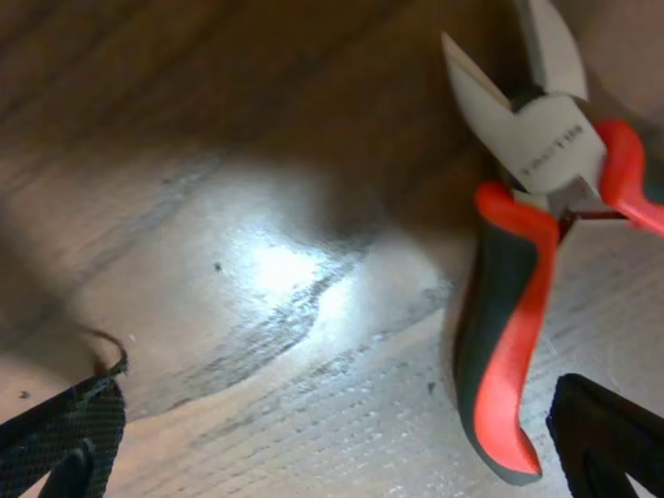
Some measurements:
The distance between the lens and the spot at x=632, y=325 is 10.0 cm.
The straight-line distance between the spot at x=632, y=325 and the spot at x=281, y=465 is 9.1 cm.
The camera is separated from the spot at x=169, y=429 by 10.4 cm.
